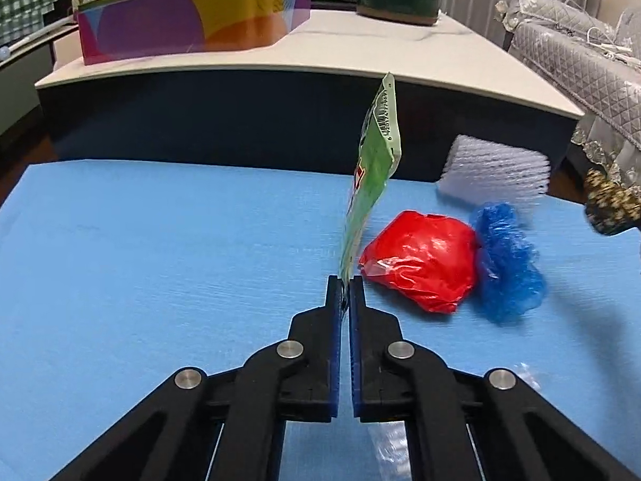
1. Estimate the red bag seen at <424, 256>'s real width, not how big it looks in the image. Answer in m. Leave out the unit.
0.071
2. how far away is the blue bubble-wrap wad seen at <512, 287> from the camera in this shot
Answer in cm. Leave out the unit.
17.4
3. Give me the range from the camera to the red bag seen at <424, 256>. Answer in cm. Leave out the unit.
19.6
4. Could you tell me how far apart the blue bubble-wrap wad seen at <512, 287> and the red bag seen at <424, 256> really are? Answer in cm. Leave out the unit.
5.9
